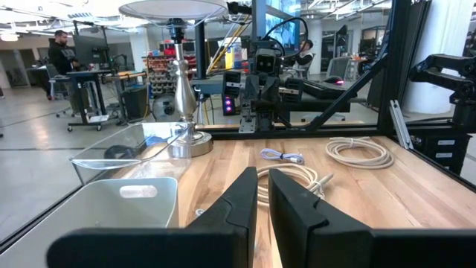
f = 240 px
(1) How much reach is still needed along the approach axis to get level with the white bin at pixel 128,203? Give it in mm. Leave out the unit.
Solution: 181
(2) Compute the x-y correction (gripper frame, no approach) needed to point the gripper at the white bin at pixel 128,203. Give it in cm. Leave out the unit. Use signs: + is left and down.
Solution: (+16.5, +14.4)
